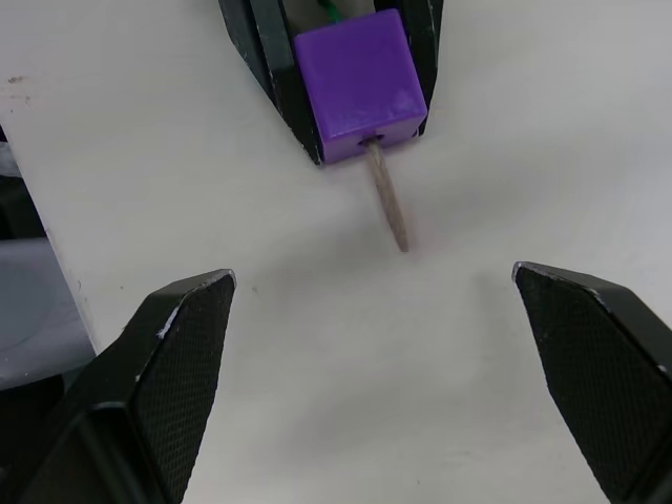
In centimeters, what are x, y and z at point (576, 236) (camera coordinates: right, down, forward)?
(7.4, -0.4, 12.5)

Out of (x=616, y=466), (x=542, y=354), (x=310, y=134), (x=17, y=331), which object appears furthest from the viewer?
(x=17, y=331)

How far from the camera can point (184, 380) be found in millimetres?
70

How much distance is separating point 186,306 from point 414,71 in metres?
0.081

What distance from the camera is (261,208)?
123 mm

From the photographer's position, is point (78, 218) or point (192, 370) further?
point (78, 218)

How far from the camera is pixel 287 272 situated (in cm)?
12.1

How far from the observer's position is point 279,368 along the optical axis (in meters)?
0.116

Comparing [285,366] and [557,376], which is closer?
[557,376]

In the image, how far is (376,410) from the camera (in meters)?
0.119

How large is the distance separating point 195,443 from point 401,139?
9.5 cm

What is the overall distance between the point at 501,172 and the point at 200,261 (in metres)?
0.095

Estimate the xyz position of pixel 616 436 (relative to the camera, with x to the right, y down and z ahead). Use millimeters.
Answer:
(46, 31, 66)

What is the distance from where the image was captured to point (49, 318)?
0.840 ft

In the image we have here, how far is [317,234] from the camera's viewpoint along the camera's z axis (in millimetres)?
123

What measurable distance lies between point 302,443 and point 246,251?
56mm

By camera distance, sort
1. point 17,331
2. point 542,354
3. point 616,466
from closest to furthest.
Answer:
point 616,466 < point 542,354 < point 17,331

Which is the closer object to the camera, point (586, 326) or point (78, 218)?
point (586, 326)

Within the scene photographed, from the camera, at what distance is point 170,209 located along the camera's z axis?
0.402 ft

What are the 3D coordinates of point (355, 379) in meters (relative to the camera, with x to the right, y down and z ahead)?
(0.006, 0.038, 0.120)

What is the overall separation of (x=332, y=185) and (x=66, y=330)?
0.234m

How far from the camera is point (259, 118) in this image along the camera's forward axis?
4.92 inches

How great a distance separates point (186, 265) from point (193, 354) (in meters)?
0.052
